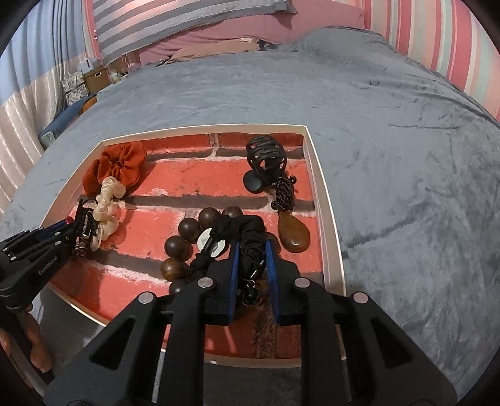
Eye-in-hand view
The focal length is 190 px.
Give the 3D coordinates of the orange scrunchie relative to the camera origin, in centimeters, with the axis convention x right, y down, z forward.
(-16.3, -4.7, 20.2)
Report the vector from the camera to the brown pendant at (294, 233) as three numbers in centimeters, with axes x right, y down, z forward.
(3.6, 2.8, 15.2)
